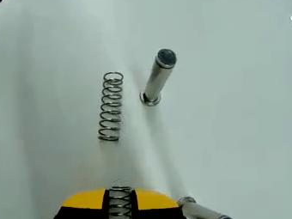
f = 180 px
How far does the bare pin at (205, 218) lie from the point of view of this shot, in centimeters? 8.3 cm
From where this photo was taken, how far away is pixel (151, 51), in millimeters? 160 mm
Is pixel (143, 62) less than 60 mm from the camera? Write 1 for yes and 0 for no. 0
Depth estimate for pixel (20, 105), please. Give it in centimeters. 12.6 cm
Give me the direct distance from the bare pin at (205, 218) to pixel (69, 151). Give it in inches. 4.0 in
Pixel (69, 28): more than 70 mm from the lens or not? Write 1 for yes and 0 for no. 1
